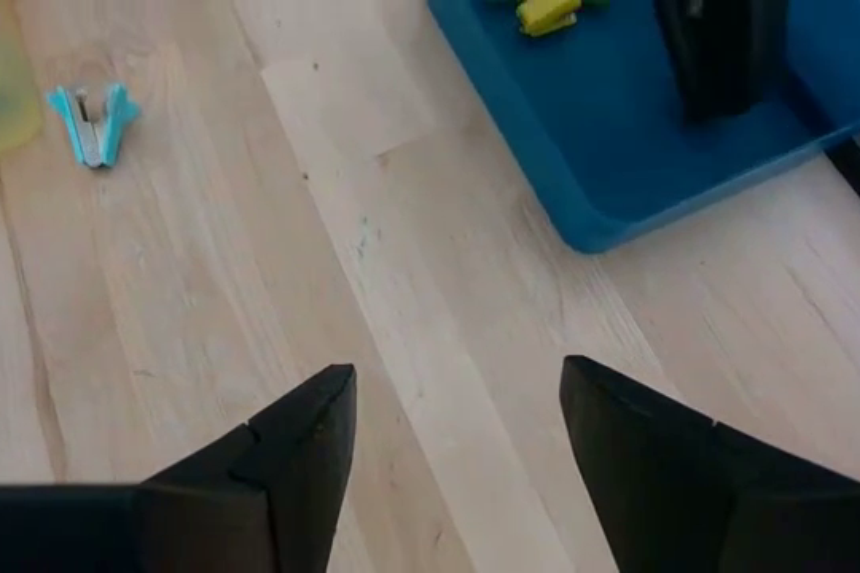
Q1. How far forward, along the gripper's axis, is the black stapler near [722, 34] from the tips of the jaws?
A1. The black stapler near [722, 34] is 22.2 cm ahead.

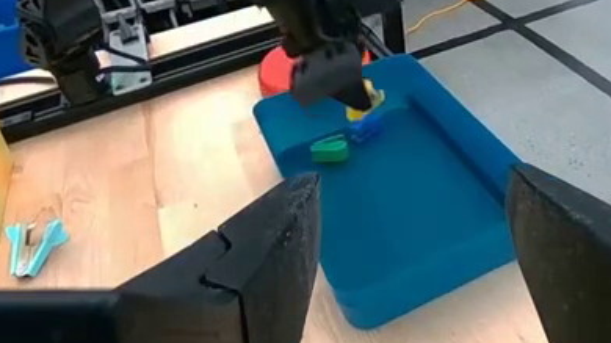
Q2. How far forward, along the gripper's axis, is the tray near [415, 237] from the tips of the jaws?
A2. The tray near [415, 237] is 28.6 cm ahead.

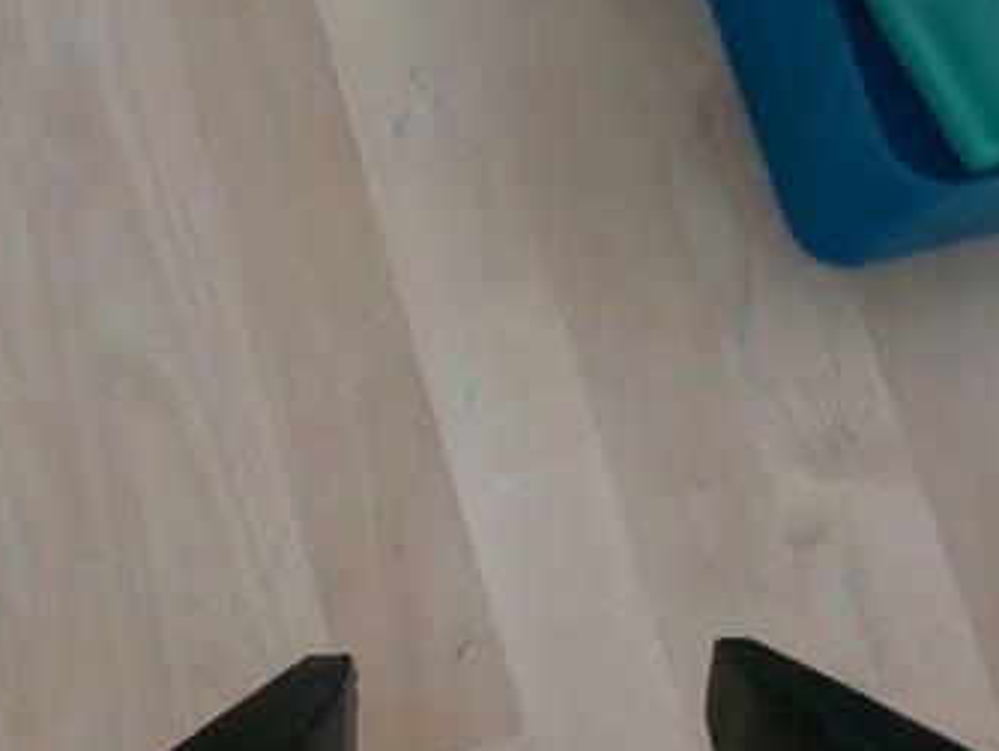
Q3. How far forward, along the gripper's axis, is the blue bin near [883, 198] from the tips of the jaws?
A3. The blue bin near [883, 198] is 17.9 cm ahead.

